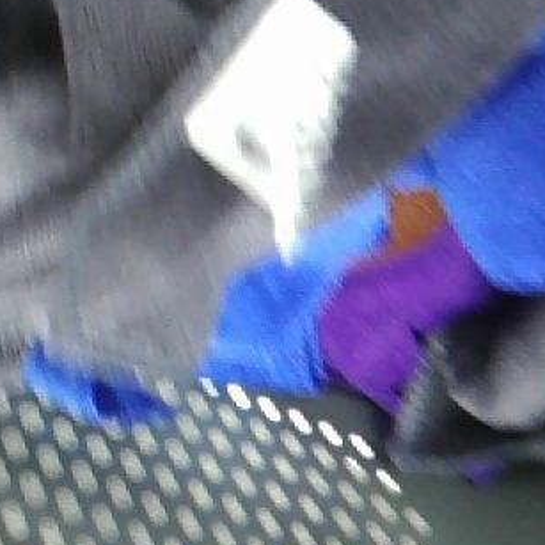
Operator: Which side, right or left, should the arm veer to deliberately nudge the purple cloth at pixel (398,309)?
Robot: right
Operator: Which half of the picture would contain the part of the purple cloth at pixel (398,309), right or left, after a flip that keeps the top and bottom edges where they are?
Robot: left
